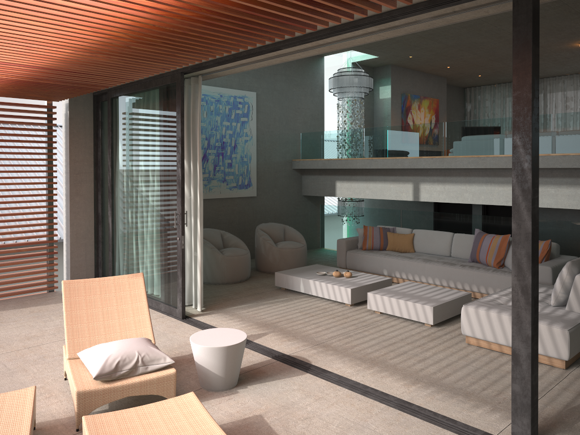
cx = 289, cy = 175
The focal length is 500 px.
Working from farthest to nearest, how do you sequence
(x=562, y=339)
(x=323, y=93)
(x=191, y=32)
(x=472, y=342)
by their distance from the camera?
(x=323, y=93) > (x=472, y=342) > (x=562, y=339) > (x=191, y=32)

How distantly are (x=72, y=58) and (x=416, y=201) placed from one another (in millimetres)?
7928

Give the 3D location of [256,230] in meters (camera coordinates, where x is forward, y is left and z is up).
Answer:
(8.79, 0.59, -0.97)

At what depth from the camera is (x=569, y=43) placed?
1015 cm

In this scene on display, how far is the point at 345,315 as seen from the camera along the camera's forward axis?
603 cm

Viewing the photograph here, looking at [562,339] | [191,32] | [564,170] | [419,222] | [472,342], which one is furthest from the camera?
[419,222]

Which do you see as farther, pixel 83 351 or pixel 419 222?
pixel 419 222

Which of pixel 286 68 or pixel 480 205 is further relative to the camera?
pixel 286 68

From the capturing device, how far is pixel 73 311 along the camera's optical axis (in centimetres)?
423

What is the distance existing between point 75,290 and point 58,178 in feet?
29.8

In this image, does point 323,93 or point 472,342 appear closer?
point 472,342

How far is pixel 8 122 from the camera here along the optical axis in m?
6.91

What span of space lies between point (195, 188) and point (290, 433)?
3522mm

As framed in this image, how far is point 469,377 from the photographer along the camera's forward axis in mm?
4241

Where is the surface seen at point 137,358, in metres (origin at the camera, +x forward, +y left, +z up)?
(3.69, 1.12, -1.35)

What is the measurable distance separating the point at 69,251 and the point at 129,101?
97.9 inches

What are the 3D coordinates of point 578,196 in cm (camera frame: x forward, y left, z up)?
(692, -399, -29)

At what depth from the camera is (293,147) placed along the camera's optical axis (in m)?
10.6

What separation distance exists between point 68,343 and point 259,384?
1.58 m

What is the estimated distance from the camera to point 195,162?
6.32 metres

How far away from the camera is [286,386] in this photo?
4130 millimetres

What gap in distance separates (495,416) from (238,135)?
6937 millimetres

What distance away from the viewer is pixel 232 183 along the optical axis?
948cm
